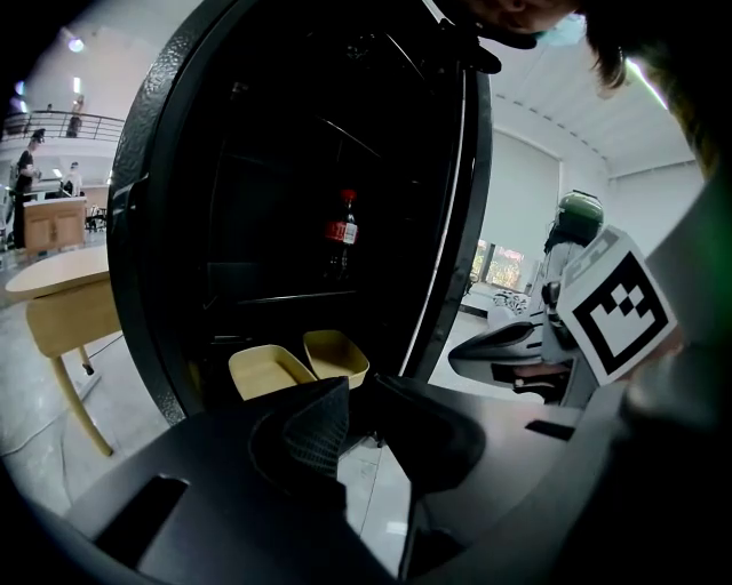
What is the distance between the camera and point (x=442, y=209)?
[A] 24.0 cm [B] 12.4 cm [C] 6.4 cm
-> [A] 24.0 cm
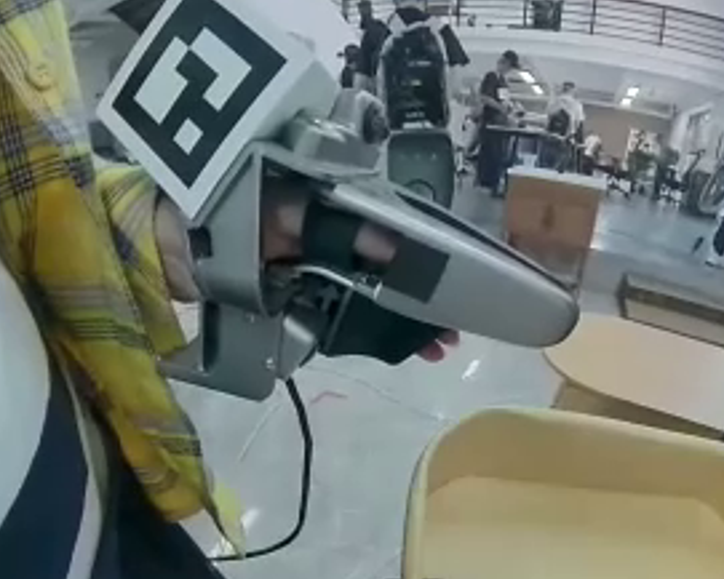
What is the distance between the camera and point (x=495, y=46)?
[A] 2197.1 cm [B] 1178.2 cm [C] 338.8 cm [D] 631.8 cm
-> [C] 338.8 cm
